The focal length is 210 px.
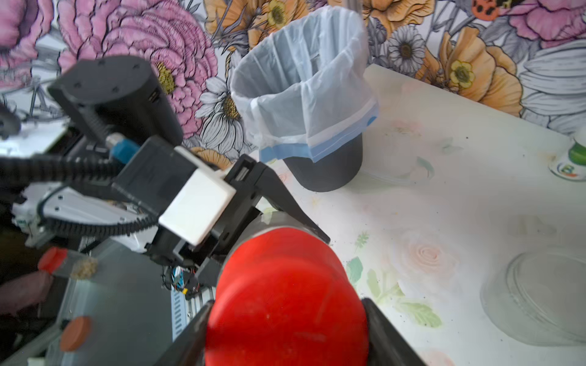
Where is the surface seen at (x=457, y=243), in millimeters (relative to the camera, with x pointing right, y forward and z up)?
(291, 350, -83)

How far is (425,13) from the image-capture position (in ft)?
1.53

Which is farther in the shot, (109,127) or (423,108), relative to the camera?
(423,108)

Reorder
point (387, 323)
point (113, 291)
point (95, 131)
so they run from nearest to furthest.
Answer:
1. point (387, 323)
2. point (95, 131)
3. point (113, 291)

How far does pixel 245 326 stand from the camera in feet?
0.23

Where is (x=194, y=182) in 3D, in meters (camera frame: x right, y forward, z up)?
(-0.045, 0.100, 0.004)

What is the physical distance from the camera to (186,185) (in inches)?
3.91

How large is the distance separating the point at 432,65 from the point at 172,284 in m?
0.84

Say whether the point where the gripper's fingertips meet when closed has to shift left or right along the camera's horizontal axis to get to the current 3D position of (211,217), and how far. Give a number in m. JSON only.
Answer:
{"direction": "left", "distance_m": 0.038}

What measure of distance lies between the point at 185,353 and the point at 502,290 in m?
0.32

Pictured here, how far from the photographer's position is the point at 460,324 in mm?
299

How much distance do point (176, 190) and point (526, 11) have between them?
0.57m

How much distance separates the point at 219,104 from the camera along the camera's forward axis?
2.099 feet

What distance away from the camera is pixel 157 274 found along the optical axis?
57.8 centimetres

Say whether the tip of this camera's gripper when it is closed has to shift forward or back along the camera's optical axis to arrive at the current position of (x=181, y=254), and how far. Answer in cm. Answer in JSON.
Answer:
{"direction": "forward", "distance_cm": 7.4}

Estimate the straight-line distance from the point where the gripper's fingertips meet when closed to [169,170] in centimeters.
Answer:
8.3

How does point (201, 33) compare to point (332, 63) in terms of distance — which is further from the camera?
point (201, 33)

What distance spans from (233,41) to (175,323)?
68.5 centimetres

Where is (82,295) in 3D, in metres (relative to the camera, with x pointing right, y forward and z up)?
(-0.668, 0.667, -0.315)

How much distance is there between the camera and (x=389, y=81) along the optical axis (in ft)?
2.02

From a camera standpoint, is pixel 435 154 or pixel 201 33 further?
pixel 201 33

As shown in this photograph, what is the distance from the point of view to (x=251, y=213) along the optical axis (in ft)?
0.61

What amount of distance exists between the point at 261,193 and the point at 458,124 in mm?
511

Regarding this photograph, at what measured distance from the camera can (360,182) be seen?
48.2 centimetres

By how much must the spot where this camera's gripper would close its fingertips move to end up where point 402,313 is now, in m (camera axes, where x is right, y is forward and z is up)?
(0.185, 0.235, -0.134)

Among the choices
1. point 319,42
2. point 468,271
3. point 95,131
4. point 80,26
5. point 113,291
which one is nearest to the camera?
point 95,131

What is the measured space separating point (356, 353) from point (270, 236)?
0.165 ft
